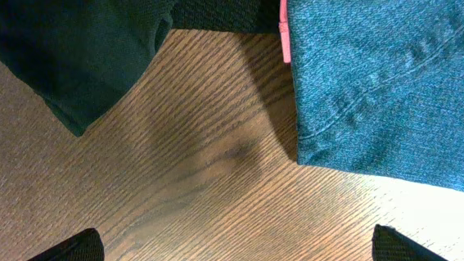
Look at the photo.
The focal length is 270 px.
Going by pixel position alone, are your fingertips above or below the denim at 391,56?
below
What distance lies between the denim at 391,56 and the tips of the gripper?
109 mm
